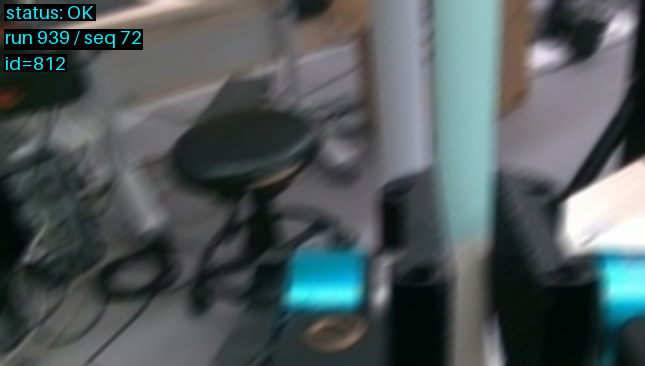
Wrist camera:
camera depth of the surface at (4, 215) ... 1.7 metres
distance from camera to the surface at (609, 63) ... 2.6 metres
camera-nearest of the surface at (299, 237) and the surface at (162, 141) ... the surface at (299, 237)
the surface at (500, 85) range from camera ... 2.2 metres
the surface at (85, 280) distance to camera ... 1.8 metres
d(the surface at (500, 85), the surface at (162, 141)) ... 1.2 metres
